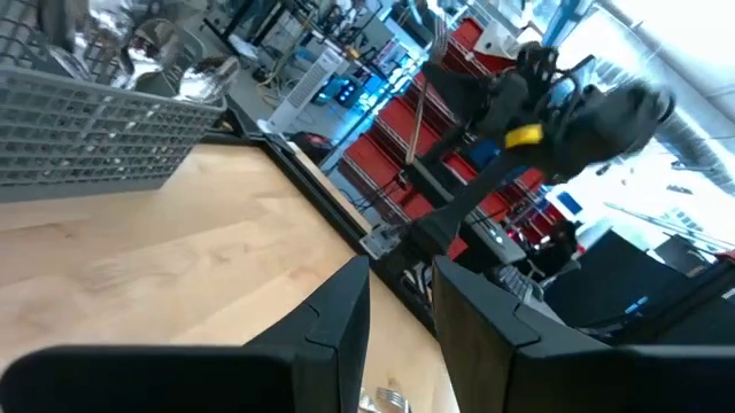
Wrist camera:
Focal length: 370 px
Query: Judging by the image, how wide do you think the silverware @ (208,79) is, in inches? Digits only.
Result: 1.9
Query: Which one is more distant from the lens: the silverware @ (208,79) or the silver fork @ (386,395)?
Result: silver fork
